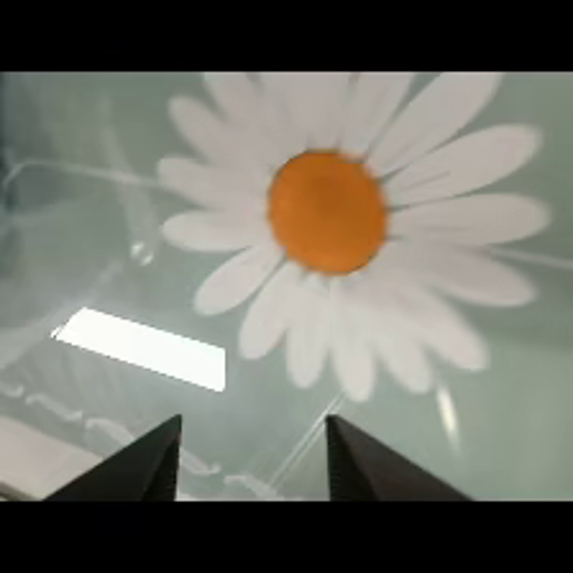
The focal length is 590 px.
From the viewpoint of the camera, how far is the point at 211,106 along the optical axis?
18.5cm

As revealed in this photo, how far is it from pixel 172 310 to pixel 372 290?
83mm

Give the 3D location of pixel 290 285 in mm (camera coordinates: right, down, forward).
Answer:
(14, -11, 200)

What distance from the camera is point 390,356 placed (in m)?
0.192

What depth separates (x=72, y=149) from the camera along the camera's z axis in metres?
0.220

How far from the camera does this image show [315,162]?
0.586 ft

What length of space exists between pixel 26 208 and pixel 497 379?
0.635 feet

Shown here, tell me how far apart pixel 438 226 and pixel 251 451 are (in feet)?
0.394

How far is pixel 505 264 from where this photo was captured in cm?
16.4

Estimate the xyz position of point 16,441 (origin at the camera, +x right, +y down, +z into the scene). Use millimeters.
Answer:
(-129, 68, 326)

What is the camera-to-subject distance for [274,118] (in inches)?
7.03

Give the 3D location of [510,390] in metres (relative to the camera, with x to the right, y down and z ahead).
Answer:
(0.079, 0.022, 0.177)

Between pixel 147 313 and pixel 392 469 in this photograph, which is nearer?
pixel 392 469

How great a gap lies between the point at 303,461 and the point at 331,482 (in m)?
0.040

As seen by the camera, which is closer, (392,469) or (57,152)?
(392,469)

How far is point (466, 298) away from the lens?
0.172m

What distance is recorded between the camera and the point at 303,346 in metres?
0.207

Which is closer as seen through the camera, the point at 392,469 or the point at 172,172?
the point at 392,469

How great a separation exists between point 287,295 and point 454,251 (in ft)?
0.189

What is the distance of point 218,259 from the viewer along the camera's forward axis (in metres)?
0.211

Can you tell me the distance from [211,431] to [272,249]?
0.292 ft
